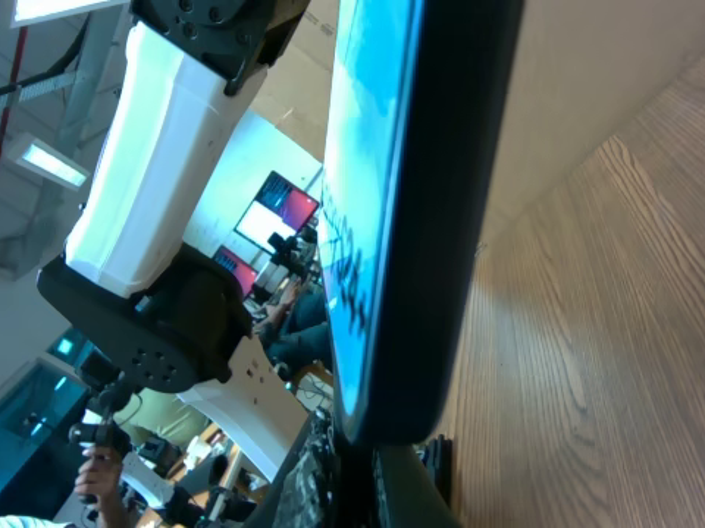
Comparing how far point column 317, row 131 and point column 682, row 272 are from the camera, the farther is point column 317, row 131.
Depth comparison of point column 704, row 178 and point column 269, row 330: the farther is point column 269, row 330.
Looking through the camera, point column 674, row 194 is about 549mm away.
